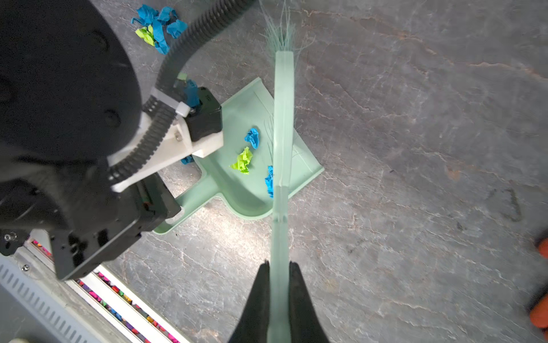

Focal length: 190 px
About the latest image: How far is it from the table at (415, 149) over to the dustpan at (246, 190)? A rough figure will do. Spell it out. twenty-three centimetres
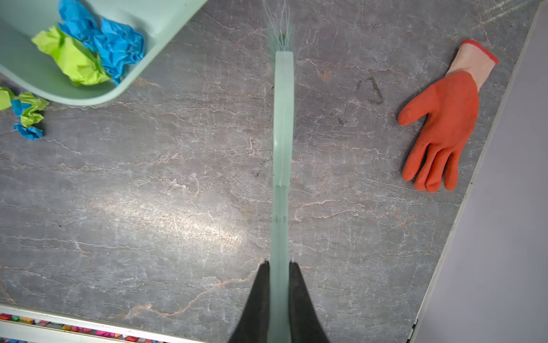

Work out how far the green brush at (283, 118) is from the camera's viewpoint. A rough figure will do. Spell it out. nine centimetres
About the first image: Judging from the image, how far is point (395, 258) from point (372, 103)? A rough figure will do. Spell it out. twenty centimetres
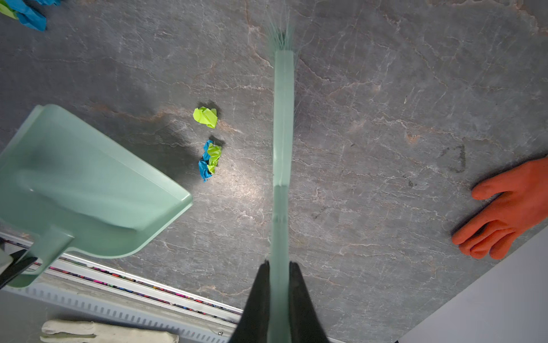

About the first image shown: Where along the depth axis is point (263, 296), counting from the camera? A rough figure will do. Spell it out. seven centimetres
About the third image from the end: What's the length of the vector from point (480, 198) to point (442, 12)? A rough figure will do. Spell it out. twenty-three centimetres
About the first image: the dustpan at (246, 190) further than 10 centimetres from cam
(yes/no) yes
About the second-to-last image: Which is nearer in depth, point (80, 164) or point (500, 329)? point (80, 164)
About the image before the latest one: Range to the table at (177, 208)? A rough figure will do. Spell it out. twenty-six centimetres
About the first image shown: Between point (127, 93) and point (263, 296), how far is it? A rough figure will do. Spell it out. nine centimetres
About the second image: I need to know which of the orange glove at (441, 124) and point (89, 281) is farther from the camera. the orange glove at (441, 124)
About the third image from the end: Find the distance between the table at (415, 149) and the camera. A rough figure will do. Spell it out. twenty-five centimetres
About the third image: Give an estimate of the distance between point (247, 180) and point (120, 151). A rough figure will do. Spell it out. fourteen centimetres
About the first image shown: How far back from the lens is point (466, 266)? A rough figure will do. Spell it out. twenty-five centimetres
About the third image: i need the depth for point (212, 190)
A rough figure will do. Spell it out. twenty-seven centimetres
